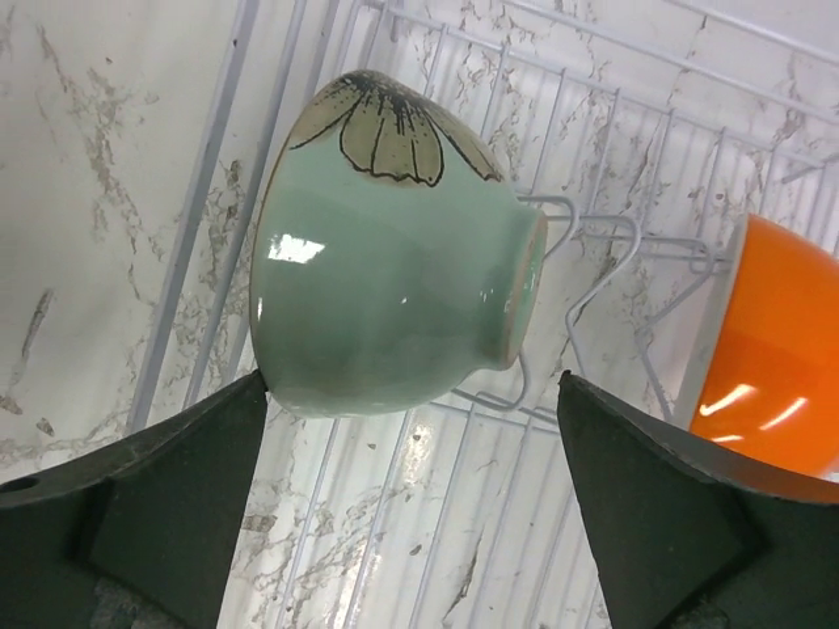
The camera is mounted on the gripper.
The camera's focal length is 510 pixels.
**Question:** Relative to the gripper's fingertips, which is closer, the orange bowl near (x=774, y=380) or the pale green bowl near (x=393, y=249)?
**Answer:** pale green bowl

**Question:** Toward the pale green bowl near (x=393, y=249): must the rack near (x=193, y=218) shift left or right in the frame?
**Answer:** right

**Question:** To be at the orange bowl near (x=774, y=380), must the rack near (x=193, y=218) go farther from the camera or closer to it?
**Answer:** closer

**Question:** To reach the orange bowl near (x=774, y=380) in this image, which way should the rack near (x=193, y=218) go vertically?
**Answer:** down

